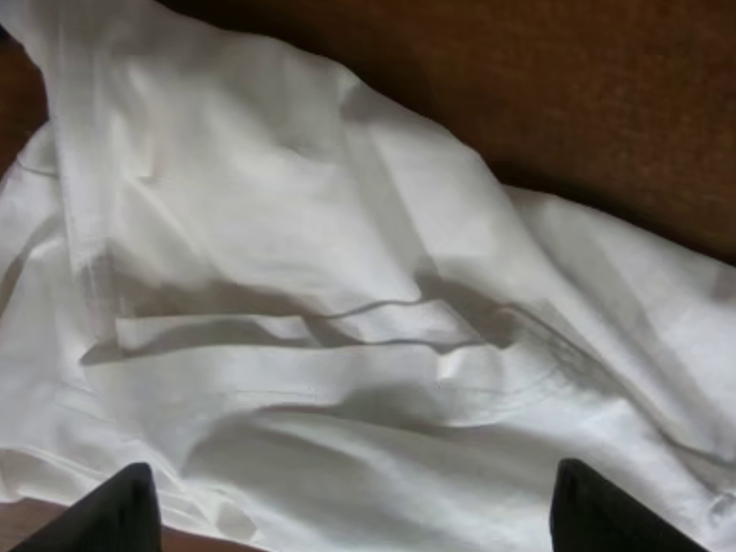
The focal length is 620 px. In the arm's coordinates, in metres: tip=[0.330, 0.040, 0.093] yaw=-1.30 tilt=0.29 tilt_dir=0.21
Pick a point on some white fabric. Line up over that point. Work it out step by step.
White fabric: pixel (276, 312)
Where the gripper would land: (353, 340)
Offset right in the picture ≈ -0.023 m
Offset up in the picture ≈ 0.007 m
Picture right, in the arm's axes = (cos(yaw), sin(yaw)) = (cos(-1.30), sin(-1.30)) = (0.267, -0.964)
Picture up, in the arm's axes = (-sin(yaw), cos(yaw)) = (0.964, 0.267)
Move = offset right × picture right + offset up × picture up = -0.023 × (0.267, -0.964) + 0.007 × (0.964, 0.267) = (0.001, 0.024) m
Target = tip + move = (0.330, 0.040) + (0.001, 0.024) = (0.331, 0.064) m
Distance to move = √(0.001² + 0.024²) = 0.024 m
Lined up before moving (within 0.02 m)? 0.024 ≥ 0.02, so no
